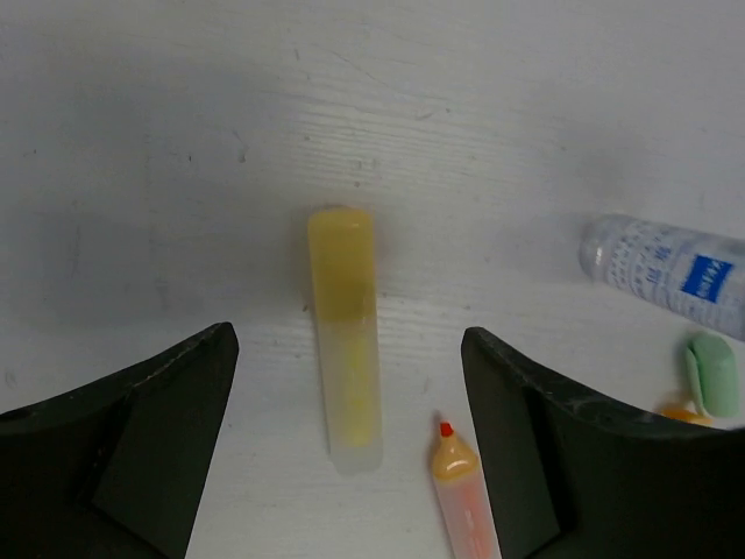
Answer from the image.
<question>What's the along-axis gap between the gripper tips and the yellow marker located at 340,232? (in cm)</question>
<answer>3cm</answer>
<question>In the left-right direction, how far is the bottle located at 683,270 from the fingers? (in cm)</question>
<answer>12cm right</answer>
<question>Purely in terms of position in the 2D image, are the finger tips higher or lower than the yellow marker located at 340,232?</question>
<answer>lower</answer>
